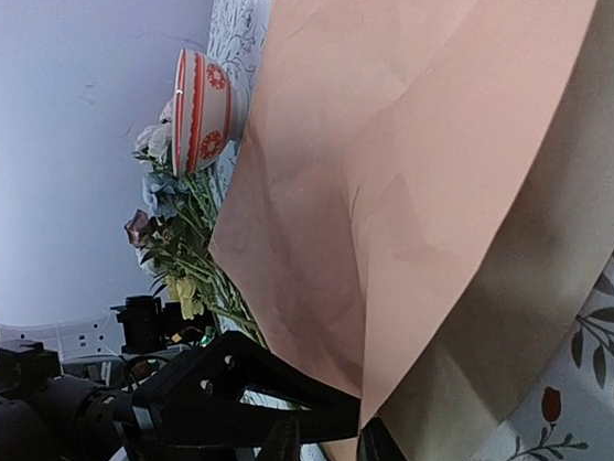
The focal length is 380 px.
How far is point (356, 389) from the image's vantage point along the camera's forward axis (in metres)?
0.16

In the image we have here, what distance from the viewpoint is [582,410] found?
2.50 inches

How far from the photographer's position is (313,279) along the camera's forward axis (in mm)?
192

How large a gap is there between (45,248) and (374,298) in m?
0.74

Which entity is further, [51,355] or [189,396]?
[51,355]

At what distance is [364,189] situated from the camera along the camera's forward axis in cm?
14.6

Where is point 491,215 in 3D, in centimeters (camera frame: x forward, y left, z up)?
(8.9, -4.7, 0.4)

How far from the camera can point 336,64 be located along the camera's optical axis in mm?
165

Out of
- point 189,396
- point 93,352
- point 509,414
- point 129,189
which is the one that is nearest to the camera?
point 509,414

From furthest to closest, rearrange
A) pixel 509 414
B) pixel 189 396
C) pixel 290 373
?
pixel 290 373, pixel 189 396, pixel 509 414

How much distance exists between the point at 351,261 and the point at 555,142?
0.328 feet

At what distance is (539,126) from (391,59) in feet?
0.23

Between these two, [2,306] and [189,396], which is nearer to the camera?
[189,396]

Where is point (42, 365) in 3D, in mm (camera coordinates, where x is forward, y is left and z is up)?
(201, 181, -90)

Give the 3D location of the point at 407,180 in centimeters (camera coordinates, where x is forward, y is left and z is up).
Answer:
(12.1, -3.3, 1.7)

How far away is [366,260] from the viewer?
0.14 meters

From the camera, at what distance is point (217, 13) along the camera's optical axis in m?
0.47

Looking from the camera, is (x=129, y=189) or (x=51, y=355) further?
(x=129, y=189)

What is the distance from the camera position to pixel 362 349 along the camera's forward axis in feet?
0.50

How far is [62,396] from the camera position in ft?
0.57

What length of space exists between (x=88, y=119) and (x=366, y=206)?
623 mm

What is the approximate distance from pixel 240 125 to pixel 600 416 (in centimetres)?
31.3

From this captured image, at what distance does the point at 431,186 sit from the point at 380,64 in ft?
0.19
